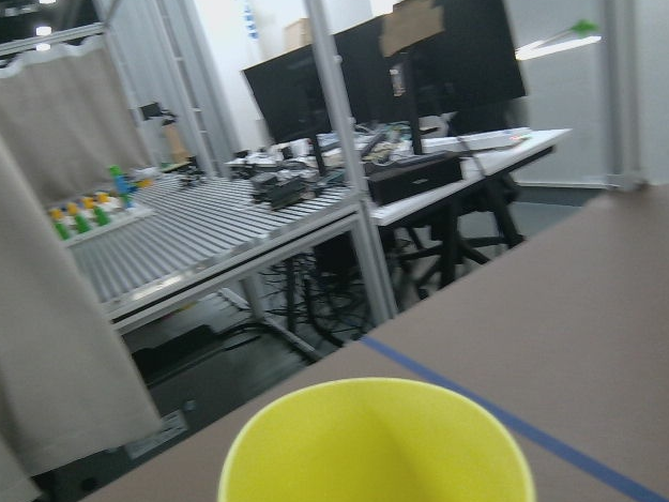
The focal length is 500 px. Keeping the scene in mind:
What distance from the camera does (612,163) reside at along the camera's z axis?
2.006 ft

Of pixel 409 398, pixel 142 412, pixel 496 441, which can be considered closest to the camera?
pixel 496 441

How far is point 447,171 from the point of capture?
105.5cm

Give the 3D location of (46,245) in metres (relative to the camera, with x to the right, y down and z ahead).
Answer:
(-0.376, -0.007, 0.647)

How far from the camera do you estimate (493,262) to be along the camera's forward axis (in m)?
0.541

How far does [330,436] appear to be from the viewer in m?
0.148

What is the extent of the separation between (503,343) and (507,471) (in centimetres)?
29.3

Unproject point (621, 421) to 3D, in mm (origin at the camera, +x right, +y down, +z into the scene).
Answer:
(169, 100, 291)

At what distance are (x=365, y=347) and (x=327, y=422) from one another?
31.1 centimetres

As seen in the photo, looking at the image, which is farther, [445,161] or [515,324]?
[445,161]

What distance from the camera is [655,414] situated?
0.288 m

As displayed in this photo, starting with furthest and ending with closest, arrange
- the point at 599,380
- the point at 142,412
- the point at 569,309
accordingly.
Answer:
the point at 142,412
the point at 569,309
the point at 599,380

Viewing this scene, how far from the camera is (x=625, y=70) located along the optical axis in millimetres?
548

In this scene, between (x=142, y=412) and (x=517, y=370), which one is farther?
(x=142, y=412)

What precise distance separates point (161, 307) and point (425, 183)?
583 millimetres

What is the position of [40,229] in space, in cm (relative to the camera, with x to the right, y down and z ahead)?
(-37.8, -2.7, 63.5)

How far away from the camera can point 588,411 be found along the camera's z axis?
0.306m

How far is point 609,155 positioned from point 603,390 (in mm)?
389

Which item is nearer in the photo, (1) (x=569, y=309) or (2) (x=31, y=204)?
(1) (x=569, y=309)

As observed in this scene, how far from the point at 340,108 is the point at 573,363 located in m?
0.697

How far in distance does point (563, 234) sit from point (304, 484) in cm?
51.0

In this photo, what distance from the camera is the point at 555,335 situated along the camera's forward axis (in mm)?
388

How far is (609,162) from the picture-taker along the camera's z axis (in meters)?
0.613
